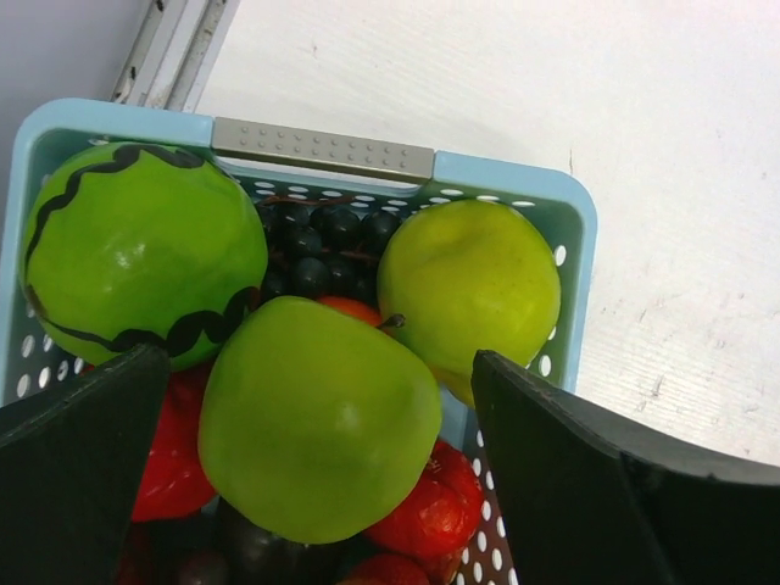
1. If the camera were pointing due south, would the yellow-green apple @ <468, 279> be west or east of the plain green apple @ <321, 414>?
west
2. If the camera image is displayed rotated a half-turn, which side, left or right, would the plain green apple @ <321, 414> be on relative to the yellow-green apple @ <468, 279>?
right
